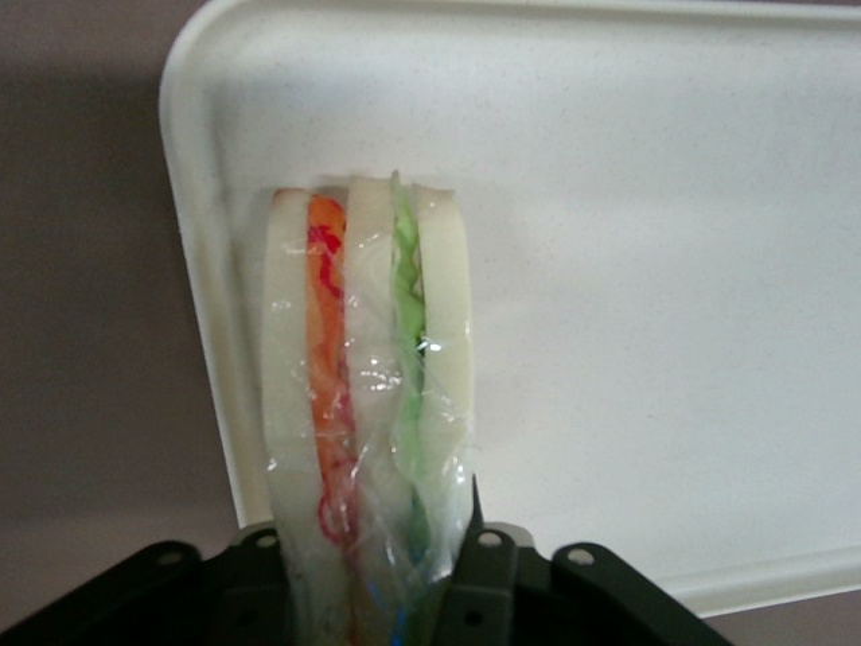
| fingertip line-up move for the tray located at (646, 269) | Right 9cm, then up 7cm. |
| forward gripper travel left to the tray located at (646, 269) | 3cm. |
